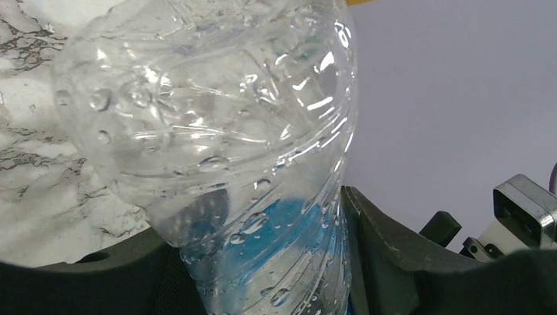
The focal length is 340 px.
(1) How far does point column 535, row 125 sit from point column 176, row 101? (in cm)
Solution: 77.0 cm
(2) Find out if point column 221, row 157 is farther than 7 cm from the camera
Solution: yes
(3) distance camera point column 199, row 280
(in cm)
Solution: 9.6 cm
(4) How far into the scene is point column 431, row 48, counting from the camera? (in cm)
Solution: 68.8 cm
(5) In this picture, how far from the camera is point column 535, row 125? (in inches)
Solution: 25.1 in
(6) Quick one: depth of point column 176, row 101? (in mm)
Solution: 91 mm
